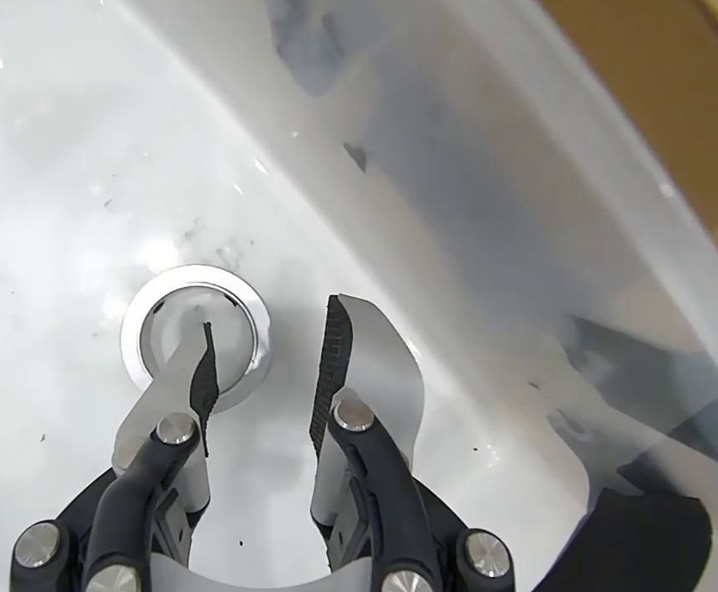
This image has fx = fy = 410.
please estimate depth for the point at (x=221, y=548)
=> I'd estimate 0.136 m.
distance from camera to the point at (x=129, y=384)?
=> Maybe 0.129 m.
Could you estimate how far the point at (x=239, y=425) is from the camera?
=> Approximately 0.139 m.
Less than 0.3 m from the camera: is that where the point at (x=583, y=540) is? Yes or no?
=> yes
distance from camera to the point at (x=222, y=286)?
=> 0.134 m from the camera.
